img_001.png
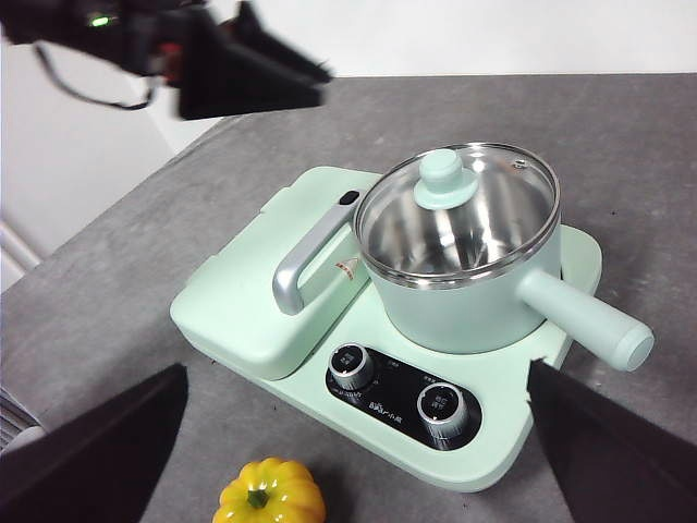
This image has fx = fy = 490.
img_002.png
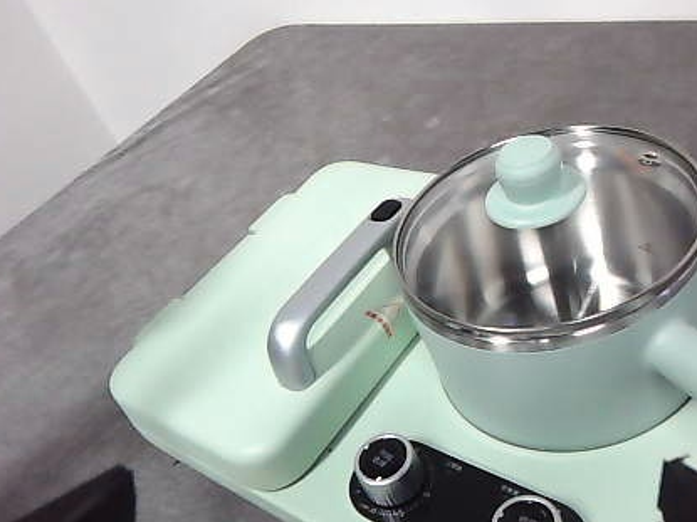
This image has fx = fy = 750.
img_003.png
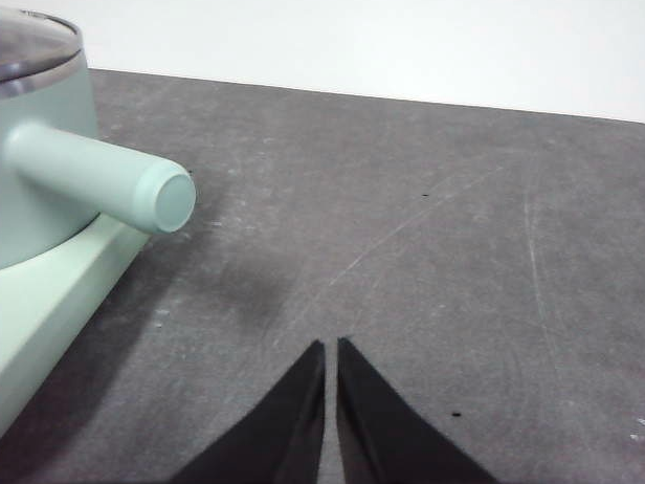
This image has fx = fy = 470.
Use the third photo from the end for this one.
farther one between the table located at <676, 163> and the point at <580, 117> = the point at <580, 117>
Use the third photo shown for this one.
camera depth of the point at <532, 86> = 64.9 centimetres
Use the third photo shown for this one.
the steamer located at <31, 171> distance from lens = 21.1 centimetres
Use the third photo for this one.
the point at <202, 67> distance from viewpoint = 68.3 centimetres
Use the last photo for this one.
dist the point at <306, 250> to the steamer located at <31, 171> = 19.1 centimetres
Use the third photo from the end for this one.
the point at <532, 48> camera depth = 74.1 centimetres
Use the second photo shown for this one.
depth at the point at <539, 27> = 84.7 centimetres
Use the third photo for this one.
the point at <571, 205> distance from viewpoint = 45.1 centimetres
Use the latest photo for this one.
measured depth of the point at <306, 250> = 35.8 centimetres
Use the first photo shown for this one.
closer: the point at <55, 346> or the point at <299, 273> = the point at <299, 273>
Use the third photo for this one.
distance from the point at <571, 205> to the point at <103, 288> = 40.9 centimetres
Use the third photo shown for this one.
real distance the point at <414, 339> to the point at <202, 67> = 55.0 centimetres
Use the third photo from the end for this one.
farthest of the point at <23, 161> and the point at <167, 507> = the point at <23, 161>
